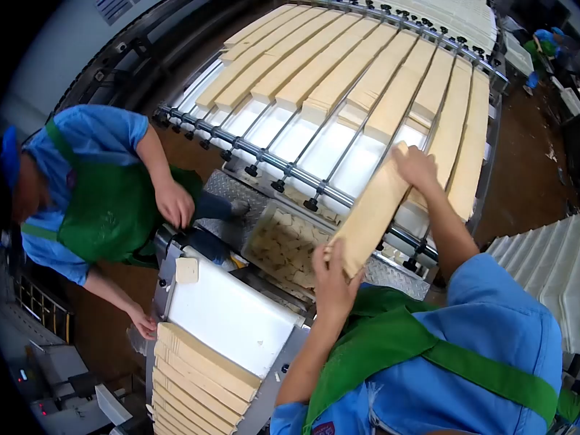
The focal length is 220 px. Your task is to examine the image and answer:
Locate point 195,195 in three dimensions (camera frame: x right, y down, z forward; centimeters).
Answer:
(-40.7, -9.7, 88.8)

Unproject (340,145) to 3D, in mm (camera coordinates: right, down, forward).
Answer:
(133, -197, 572)

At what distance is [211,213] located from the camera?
1.189m

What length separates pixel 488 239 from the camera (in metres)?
1.365

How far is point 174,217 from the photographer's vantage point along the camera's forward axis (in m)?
0.484

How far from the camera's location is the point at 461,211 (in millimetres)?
428

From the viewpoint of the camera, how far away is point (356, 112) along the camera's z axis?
22.52 inches

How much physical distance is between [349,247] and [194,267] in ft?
1.528

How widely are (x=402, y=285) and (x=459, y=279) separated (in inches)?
46.07

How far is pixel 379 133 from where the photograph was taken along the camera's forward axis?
53.3 centimetres

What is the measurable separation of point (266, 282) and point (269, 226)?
389mm

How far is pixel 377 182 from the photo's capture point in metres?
0.434

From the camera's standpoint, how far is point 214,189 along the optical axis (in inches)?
65.42

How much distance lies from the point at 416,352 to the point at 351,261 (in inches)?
8.36

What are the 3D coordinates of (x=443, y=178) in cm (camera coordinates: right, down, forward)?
(37.9, -10.4, 45.3)

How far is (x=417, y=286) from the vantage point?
48.95 inches

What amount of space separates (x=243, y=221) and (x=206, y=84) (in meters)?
0.971

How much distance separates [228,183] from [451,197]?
58.51 inches
